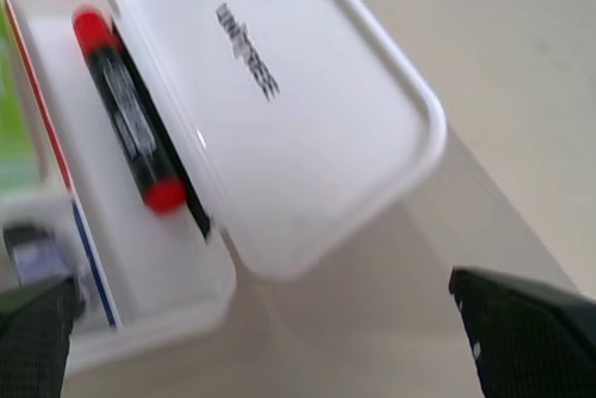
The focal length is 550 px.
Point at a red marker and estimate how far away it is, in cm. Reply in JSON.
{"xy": [162, 189], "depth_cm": 21.5}
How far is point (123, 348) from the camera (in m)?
0.188
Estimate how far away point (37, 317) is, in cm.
8.2
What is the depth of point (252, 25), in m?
0.217
